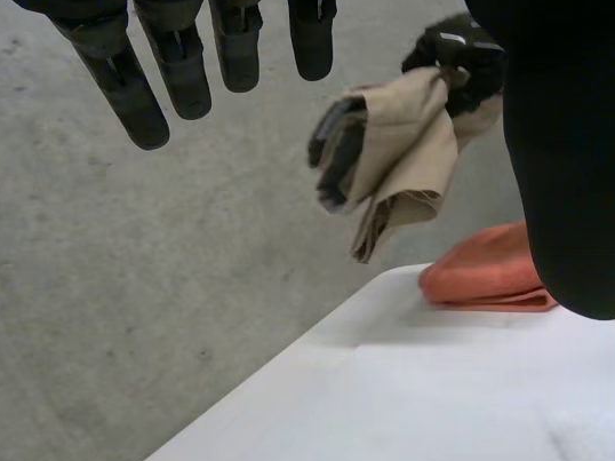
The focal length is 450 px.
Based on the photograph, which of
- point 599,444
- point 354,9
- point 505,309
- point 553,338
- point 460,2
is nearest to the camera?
point 599,444

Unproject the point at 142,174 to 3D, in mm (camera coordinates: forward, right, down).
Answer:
(685, -246, -83)

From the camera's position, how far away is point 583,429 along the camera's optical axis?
1.079ft

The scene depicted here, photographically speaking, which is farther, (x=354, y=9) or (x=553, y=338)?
(x=354, y=9)

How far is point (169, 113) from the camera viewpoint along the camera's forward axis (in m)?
0.724

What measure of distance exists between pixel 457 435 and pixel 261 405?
0.305 metres

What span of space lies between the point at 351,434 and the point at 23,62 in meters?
0.623

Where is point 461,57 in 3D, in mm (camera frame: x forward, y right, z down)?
(476, 164, -184)

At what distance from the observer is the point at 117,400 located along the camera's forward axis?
61.2 cm

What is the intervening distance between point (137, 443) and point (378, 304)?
0.428 m

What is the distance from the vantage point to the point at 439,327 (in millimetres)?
589

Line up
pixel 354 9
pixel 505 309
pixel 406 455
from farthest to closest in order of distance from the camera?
pixel 354 9, pixel 505 309, pixel 406 455

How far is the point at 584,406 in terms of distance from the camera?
351 millimetres

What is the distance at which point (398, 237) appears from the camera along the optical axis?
1.016 m

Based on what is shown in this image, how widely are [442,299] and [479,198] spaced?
73.2cm

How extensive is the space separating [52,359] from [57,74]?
0.384m

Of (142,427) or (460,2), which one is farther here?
(460,2)

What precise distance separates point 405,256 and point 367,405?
57.4cm

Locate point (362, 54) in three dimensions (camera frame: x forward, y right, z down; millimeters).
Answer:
(1042, 128, -405)

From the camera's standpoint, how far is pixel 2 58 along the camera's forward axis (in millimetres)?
600

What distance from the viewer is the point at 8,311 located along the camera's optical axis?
0.556m

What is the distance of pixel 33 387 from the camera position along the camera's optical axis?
21.94 inches

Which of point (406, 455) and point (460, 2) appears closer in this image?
point (406, 455)
